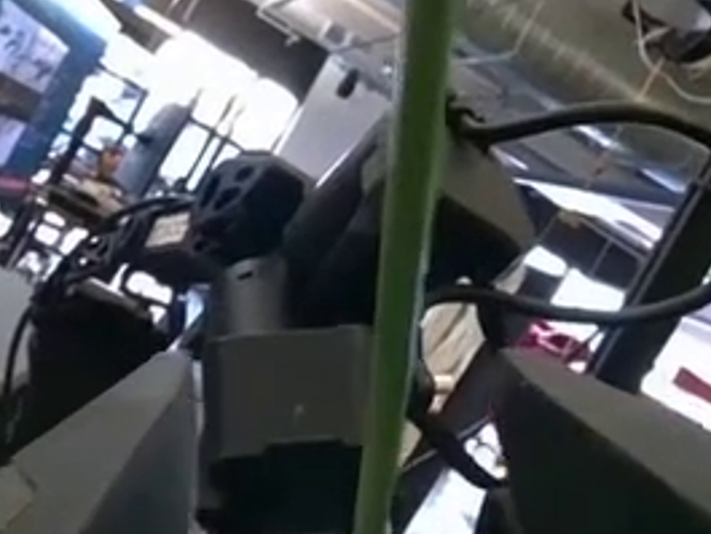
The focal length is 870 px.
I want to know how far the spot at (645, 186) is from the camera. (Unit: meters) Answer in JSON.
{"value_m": 4.622}

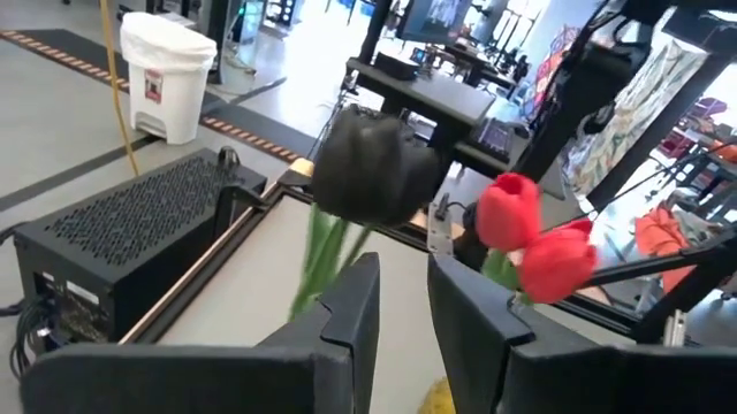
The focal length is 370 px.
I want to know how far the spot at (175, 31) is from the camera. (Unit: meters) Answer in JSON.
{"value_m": 1.967}

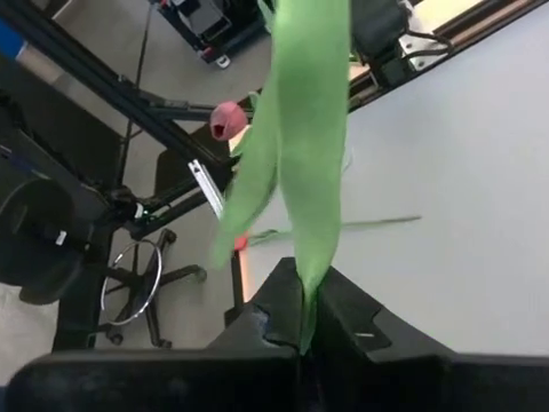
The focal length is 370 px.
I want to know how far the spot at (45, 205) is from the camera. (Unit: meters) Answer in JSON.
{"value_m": 1.387}

